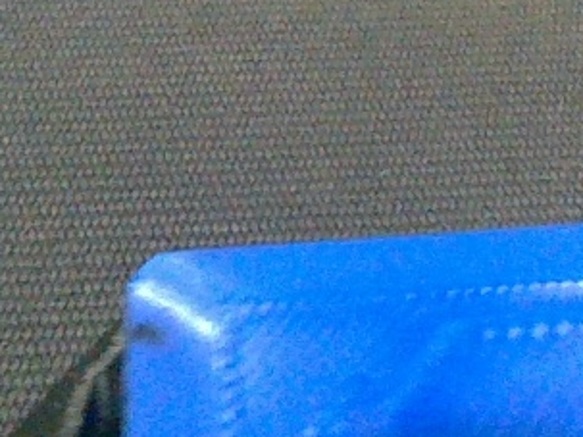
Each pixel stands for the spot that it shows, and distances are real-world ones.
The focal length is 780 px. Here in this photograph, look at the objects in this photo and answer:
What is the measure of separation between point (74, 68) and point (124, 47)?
11 millimetres

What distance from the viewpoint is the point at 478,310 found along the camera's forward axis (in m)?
0.061

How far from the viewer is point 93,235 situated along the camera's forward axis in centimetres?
13.1

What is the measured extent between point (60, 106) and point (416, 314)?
3.97 inches

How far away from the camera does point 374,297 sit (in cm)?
6.3

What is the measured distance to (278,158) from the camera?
5.48 inches

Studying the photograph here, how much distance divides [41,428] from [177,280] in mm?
23

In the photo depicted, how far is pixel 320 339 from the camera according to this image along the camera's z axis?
61mm

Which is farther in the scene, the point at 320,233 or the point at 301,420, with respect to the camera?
the point at 320,233

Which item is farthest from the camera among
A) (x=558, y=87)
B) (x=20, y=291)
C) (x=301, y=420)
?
(x=558, y=87)

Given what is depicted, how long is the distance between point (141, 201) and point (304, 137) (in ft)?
0.103

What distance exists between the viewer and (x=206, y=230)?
132mm

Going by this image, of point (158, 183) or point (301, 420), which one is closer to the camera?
point (301, 420)

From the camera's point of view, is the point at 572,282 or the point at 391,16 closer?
the point at 572,282

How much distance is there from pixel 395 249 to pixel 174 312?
2.0 cm

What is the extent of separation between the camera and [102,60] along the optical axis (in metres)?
0.148

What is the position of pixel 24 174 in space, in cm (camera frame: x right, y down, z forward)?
(-4.7, -0.8, 13.5)

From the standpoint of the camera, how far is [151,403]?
0.205ft

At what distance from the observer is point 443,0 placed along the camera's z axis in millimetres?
160

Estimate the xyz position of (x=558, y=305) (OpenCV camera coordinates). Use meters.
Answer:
(0.021, 0.007, 0.062)

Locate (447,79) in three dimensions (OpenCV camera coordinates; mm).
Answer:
(30, -27, 149)

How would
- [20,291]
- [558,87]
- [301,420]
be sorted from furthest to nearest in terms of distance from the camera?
[558,87] → [20,291] → [301,420]

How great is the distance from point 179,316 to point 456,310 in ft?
0.073
